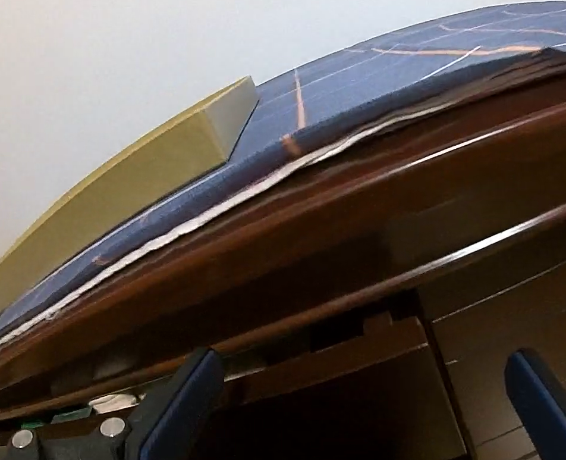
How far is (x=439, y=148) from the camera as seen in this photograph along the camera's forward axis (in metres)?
0.089

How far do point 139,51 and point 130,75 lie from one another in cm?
4.9

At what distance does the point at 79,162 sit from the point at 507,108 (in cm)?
79.8

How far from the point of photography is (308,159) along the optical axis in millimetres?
112

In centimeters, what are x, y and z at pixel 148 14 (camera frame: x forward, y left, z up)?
(55.6, 26.5, 38.5)

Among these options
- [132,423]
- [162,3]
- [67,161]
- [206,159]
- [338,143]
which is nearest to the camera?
[132,423]

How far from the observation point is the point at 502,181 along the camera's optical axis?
3.54 inches

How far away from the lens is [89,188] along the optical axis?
6.66 inches

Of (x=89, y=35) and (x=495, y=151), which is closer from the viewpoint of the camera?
(x=495, y=151)

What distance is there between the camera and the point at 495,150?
86 millimetres

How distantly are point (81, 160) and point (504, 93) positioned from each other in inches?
31.04

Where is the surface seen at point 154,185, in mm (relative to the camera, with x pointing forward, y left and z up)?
(173, 64, 22)

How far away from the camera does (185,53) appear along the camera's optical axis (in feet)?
1.952

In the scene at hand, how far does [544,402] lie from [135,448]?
0.100m

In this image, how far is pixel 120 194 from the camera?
0.566 feet

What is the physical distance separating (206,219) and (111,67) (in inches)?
25.69

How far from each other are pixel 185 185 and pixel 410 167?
117 millimetres

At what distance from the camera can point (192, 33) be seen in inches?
22.69

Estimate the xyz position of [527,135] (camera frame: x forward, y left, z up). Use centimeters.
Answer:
(8.2, -6.5, 2.7)

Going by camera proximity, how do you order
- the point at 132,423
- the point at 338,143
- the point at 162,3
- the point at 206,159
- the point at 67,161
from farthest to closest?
the point at 67,161 → the point at 162,3 → the point at 206,159 → the point at 338,143 → the point at 132,423

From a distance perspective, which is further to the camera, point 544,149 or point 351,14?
point 351,14

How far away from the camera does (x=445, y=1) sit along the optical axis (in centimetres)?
52.4
